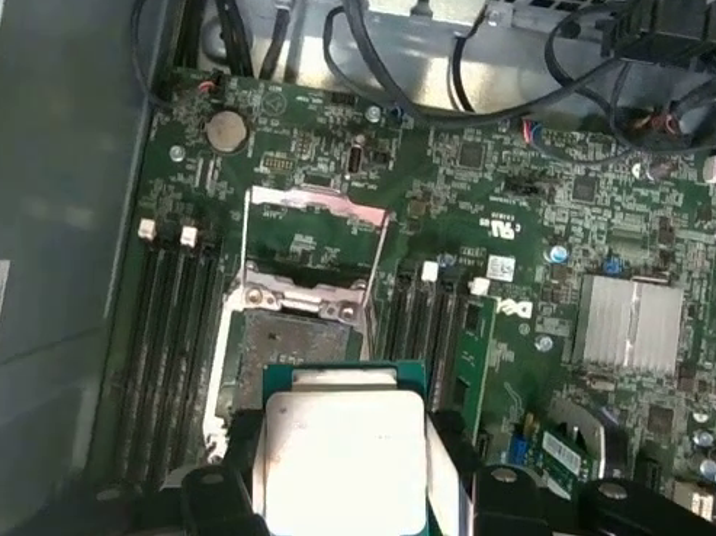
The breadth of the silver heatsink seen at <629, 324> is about five centimetres.
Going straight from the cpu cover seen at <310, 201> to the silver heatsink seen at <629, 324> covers sixteen centimetres.
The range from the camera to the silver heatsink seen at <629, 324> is twenty-seven centimetres.
